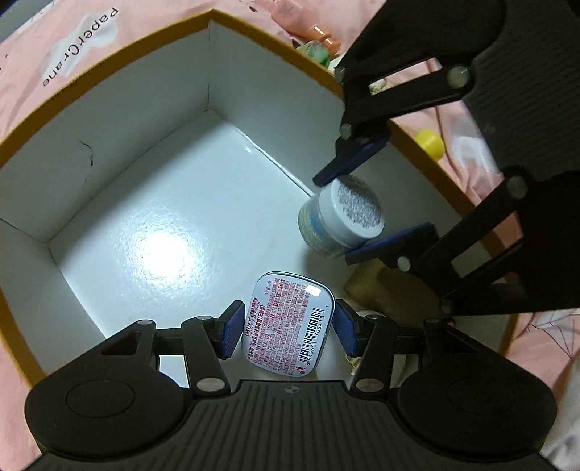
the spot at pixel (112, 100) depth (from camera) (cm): 13.7
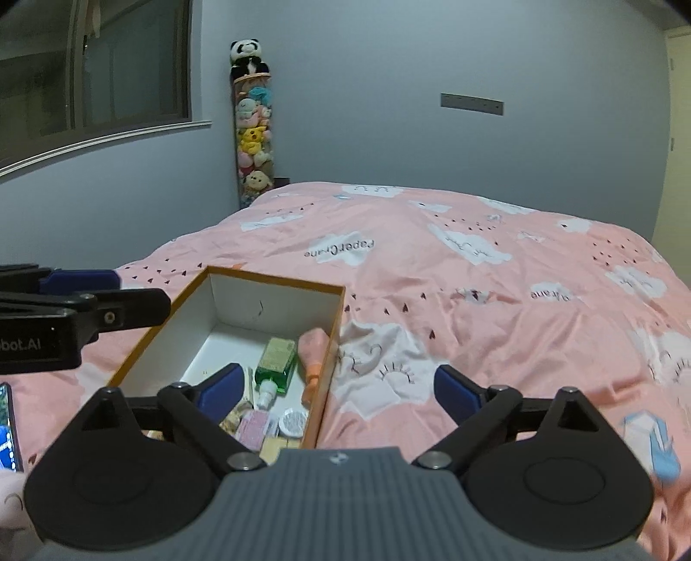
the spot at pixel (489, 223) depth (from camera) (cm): 96.3
